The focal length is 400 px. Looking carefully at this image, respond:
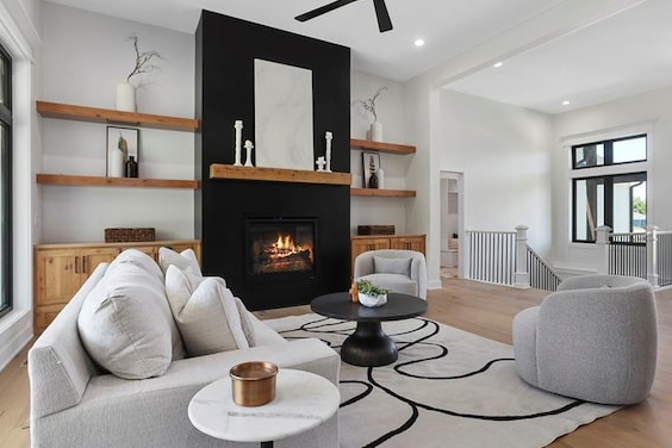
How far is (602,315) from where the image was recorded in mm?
2302

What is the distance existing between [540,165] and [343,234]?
5589 mm

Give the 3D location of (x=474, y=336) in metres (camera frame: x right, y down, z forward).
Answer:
(1.31, 1.06, 3.76)

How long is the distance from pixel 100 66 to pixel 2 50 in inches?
44.4

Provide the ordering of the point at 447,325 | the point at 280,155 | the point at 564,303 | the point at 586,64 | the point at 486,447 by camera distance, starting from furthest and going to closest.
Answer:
the point at 586,64 > the point at 280,155 > the point at 447,325 > the point at 564,303 > the point at 486,447

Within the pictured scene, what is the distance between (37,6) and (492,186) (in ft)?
24.2

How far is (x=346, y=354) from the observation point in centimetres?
317

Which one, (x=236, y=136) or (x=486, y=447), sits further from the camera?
(x=236, y=136)

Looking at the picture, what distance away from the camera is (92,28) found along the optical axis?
184 inches

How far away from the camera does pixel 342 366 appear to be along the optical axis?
120 inches

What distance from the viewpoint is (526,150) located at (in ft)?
27.9

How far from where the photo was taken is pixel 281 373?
59.1 inches

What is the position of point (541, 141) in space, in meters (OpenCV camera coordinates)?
(4.55, -1.83, 8.77)

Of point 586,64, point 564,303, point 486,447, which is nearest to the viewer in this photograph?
point 486,447

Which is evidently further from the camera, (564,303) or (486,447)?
(564,303)

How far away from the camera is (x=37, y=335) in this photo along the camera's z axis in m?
4.01

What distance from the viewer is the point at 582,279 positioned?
2893 millimetres

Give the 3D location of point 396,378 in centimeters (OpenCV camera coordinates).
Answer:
(42, 108, 280)

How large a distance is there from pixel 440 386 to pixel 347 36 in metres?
4.36

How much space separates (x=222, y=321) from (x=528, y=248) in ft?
21.7

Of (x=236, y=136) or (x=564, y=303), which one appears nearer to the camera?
(x=564, y=303)

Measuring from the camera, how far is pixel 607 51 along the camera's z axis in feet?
18.4

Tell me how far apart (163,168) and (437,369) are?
391cm
